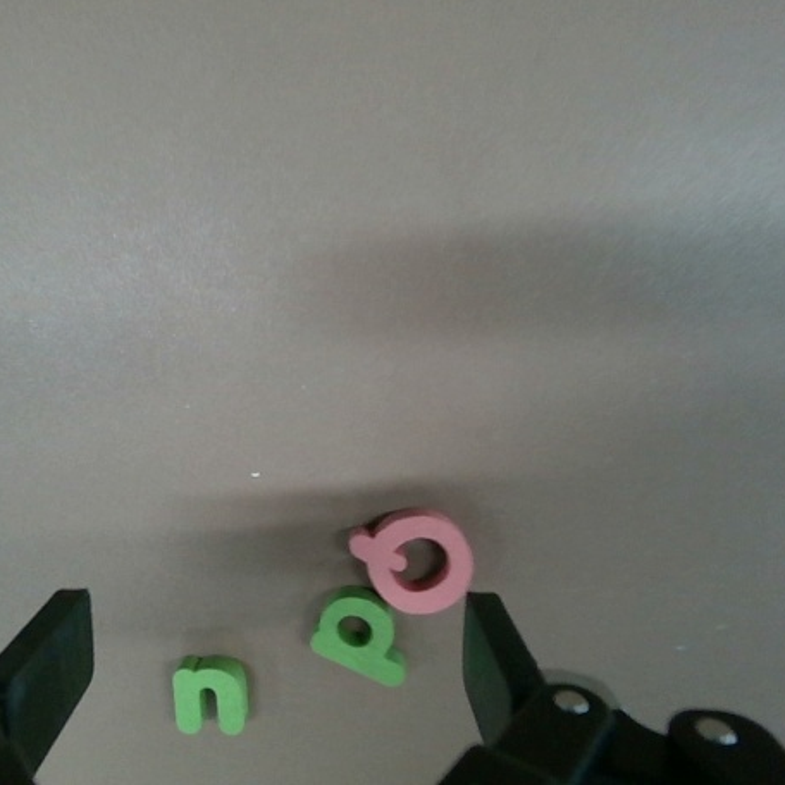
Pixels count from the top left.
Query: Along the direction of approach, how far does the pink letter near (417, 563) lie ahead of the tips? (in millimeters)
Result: 52 mm
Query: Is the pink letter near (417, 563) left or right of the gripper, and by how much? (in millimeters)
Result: Right by 42 mm
